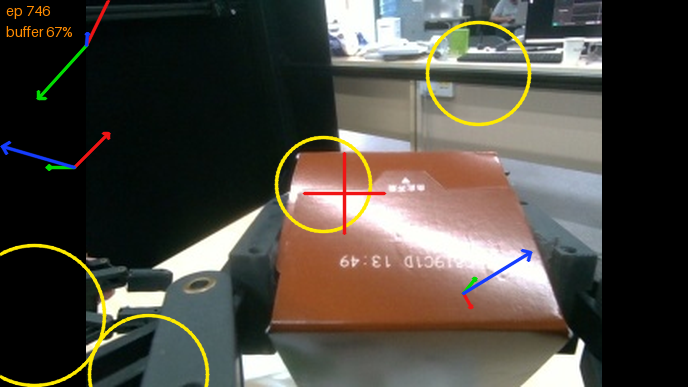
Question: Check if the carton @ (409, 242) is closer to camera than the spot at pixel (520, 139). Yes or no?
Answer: Yes.

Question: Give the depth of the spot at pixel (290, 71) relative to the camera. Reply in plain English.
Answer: Estimated at 1518 mm.

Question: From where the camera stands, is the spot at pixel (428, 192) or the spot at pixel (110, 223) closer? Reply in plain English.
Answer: The closer one is the spot at pixel (428, 192).

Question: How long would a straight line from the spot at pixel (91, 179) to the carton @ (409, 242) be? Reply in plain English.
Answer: I get 1336 mm.

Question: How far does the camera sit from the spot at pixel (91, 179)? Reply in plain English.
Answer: The depth is 1141 mm.

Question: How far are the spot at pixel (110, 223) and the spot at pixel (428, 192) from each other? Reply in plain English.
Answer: Just about 1373 mm.

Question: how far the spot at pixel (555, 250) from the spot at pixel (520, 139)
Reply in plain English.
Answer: Estimated: 1678 mm.

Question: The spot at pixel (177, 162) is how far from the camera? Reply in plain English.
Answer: Depth: 1333 mm.

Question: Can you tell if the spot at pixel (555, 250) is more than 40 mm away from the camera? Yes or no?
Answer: Yes.

